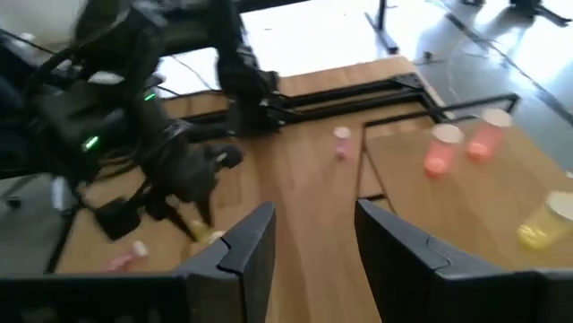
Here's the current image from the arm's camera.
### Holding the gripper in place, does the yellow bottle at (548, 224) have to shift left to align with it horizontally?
Yes

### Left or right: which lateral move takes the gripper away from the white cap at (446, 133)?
Left

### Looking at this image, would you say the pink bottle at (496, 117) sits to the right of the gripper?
Yes

